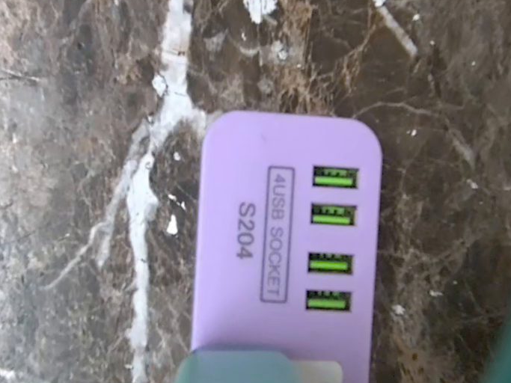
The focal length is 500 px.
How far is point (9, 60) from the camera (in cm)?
15.5
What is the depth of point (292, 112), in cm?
16.3
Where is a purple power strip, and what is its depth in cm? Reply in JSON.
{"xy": [261, 192], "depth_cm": 12.8}
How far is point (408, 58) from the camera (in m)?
0.166
